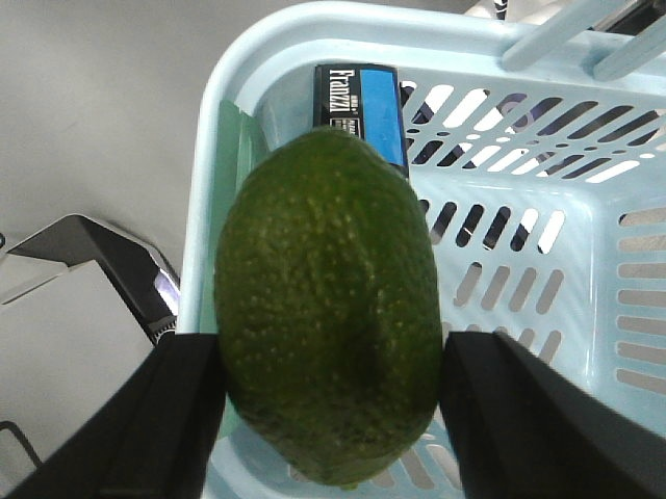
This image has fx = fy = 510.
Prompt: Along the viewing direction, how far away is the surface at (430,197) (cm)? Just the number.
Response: 35.2

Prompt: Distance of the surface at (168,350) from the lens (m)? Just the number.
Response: 0.101

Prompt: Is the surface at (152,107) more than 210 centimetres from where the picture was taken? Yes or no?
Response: No

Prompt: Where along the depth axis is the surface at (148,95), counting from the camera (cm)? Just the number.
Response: 101.6

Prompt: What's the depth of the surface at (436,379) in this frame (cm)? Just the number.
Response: 11.3

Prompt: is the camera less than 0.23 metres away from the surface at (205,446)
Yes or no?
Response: Yes

